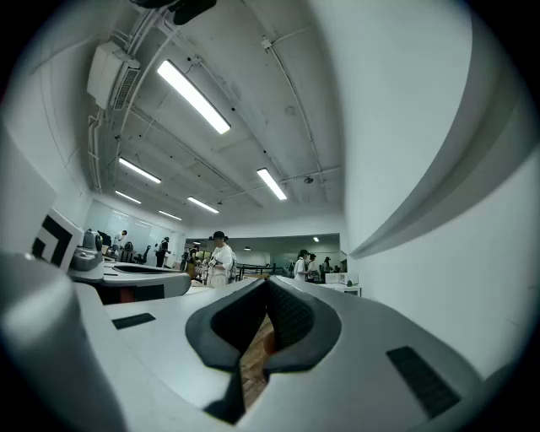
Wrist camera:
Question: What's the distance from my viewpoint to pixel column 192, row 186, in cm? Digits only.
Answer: 427.3

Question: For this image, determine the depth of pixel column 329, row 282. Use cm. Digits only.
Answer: 279.0

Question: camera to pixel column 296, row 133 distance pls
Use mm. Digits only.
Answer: 1994

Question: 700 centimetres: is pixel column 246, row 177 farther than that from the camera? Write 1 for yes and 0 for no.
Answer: 0

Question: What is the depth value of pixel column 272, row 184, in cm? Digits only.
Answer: 265.5

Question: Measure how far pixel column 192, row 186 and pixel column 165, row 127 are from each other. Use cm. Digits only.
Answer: 252.9

